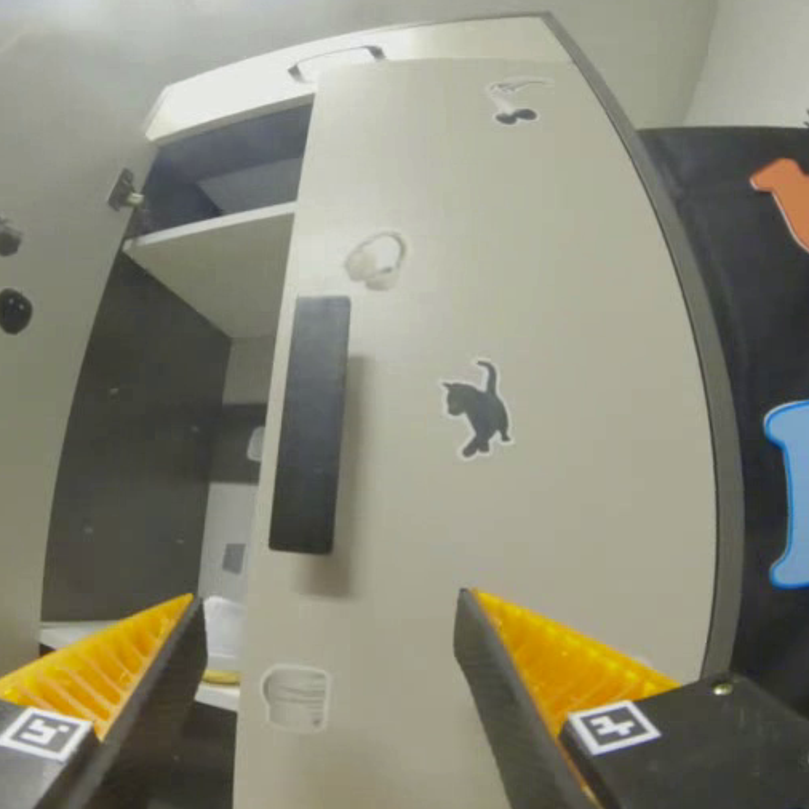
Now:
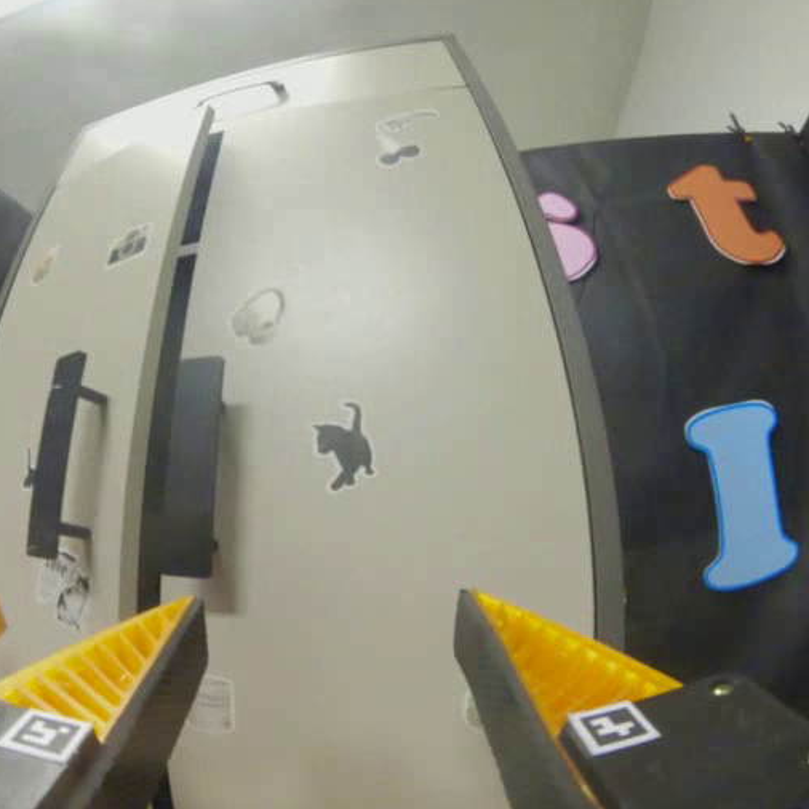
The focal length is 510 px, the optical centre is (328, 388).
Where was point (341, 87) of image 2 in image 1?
[445, 49]
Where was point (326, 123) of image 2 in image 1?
[437, 80]
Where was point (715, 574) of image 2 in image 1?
[780, 572]
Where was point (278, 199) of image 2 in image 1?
[389, 154]
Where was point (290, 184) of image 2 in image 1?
[400, 140]
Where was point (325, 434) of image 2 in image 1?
[456, 393]
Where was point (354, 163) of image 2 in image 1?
[469, 120]
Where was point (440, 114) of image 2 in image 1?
[551, 82]
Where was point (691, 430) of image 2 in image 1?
[769, 425]
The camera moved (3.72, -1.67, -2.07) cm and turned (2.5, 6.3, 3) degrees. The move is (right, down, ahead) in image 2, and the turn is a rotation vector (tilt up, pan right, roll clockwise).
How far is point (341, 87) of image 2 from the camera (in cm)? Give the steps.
Match in image 1: (445, 49)
Lens distortion: too large to triangulate
Depth by eye: about 45.1 cm
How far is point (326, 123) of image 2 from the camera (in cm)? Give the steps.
Match in image 1: (437, 80)
Lens distortion: too large to triangulate
Depth by eye: about 42.1 cm
